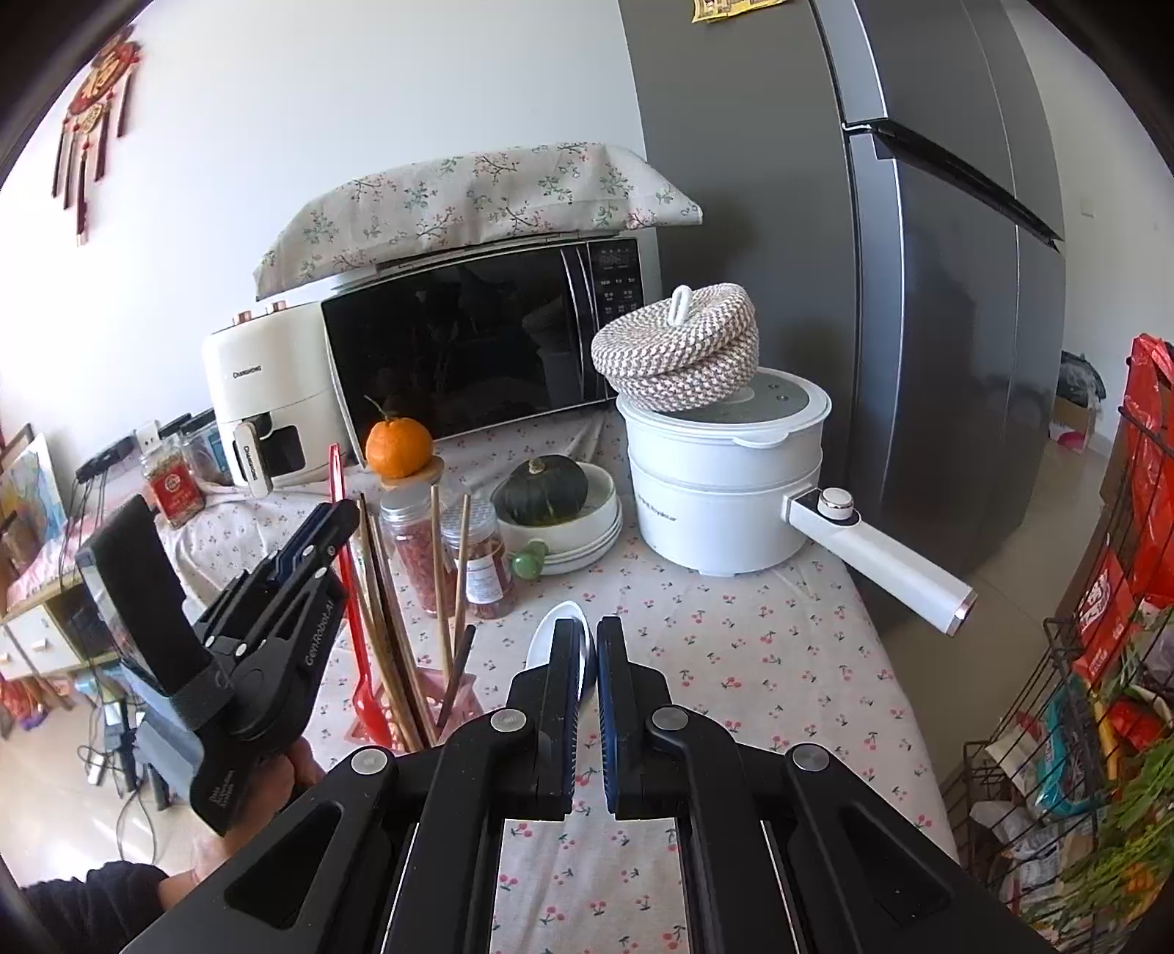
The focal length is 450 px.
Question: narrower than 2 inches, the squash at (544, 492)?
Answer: No.

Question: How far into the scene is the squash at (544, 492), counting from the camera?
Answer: About 20.1 inches.

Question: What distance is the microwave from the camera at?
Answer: About 22.7 inches.

